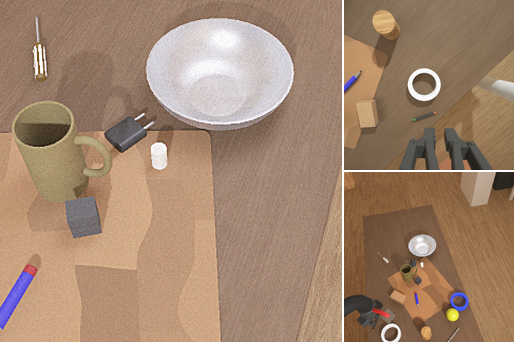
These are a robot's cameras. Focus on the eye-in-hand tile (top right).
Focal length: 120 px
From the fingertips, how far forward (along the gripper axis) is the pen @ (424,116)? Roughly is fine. 235 mm
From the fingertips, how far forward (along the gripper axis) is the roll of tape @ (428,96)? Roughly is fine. 229 mm
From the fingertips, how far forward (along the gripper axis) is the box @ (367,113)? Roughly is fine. 201 mm
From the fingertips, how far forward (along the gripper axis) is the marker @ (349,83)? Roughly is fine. 216 mm
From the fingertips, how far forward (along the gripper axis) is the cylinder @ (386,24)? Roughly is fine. 173 mm
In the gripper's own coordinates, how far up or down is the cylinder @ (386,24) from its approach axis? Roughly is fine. 166 mm up
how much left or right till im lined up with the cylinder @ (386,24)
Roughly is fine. 113 mm left
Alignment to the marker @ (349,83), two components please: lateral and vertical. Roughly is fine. 252 mm left, 19 mm up
